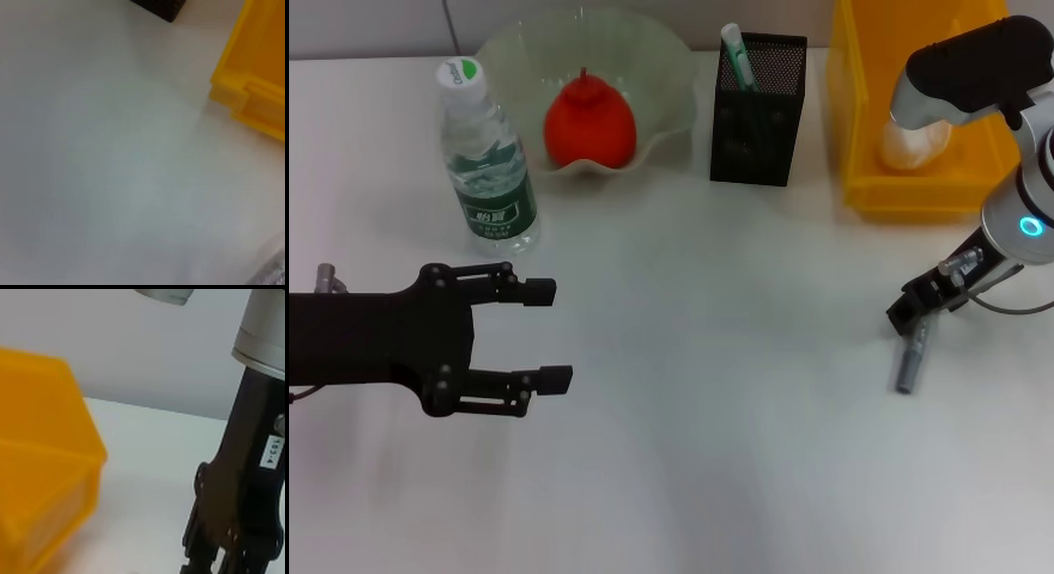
How far from the camera would you say point (43,308) is? Answer: 35.3 inches
How far from the camera would you say point (238,301) is? Answer: 33.5 inches
How far from the camera would you say point (50,313) is? Answer: 35.3 inches
How far from the camera would you say point (80,543) is? Answer: 22.8 inches
How far from the camera would you say point (228,370) is? Answer: 34.5 inches
